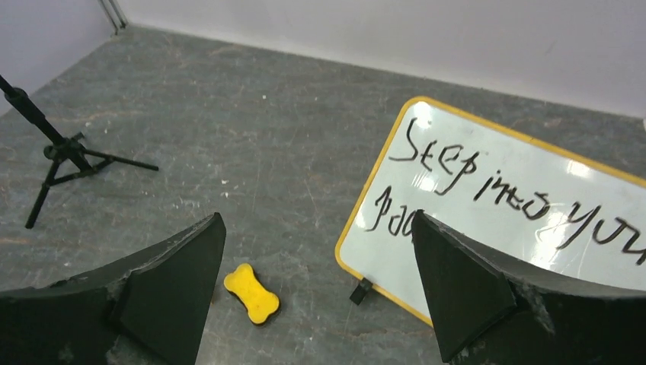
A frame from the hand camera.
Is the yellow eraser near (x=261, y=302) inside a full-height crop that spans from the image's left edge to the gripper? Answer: Yes.
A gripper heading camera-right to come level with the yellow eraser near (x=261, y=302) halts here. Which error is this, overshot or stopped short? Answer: Overshot.
